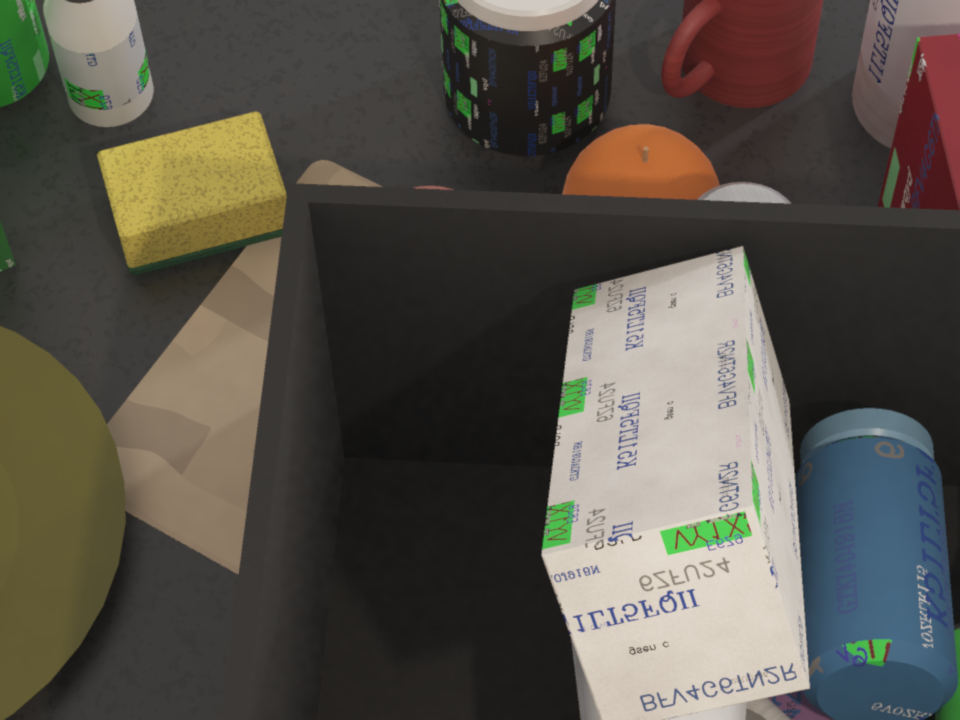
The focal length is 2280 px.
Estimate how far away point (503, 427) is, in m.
1.073
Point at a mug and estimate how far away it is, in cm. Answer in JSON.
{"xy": [742, 50], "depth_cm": 117.7}
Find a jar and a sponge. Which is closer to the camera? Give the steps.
Jar: at (874, 568), depth: about 92.2 cm
Sponge: at (194, 192), depth: about 114.8 cm
Depths: 92.2 < 114.8
Closer to the camera: jar
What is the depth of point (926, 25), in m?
1.112
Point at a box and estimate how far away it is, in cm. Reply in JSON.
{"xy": [676, 496], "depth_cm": 75.1}
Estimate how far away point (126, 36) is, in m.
1.168
